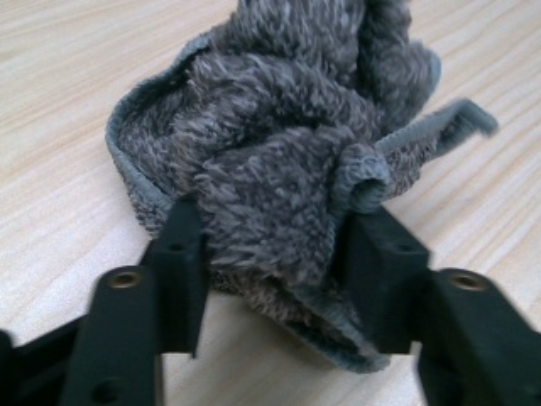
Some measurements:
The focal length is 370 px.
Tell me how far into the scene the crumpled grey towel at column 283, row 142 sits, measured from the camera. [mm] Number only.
81
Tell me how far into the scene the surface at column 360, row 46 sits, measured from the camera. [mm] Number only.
100
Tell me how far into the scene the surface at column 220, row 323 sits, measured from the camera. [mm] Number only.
126
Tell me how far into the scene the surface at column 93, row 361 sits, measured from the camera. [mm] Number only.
50
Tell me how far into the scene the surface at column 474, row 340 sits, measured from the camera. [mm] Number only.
57
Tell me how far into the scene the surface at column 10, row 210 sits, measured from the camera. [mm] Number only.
138
